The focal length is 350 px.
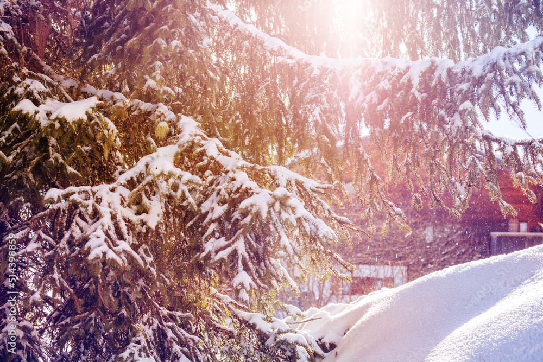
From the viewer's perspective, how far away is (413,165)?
3262 mm

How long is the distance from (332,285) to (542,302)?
8.27m

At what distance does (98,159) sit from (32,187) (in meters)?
0.48

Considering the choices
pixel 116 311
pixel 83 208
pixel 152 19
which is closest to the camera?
pixel 83 208

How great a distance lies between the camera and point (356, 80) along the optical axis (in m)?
3.37

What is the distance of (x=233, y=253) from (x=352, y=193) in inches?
291

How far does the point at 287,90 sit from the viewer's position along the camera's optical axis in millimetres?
3654

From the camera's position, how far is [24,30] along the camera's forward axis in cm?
329

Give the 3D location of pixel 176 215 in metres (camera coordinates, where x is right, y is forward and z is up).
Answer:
(-0.78, 2.88, -0.29)

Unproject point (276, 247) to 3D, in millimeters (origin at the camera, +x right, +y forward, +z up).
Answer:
(41, 2775, -528)

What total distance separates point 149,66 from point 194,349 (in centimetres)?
244

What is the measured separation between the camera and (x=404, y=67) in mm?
3236

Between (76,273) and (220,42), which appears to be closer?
(76,273)

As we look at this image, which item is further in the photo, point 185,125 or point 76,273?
point 185,125

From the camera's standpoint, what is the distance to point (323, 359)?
9.72 feet

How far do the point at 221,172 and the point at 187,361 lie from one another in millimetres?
1552

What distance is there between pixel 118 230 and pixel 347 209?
8.76 metres

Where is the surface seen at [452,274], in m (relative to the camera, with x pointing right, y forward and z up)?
(1.35, 2.60, -0.70)

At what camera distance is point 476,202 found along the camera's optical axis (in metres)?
10.5

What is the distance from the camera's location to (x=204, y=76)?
3.33 metres

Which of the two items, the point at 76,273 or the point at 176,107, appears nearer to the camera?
the point at 76,273

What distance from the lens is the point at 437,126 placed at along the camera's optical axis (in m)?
3.03

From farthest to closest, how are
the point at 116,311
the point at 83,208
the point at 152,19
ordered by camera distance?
the point at 152,19
the point at 116,311
the point at 83,208
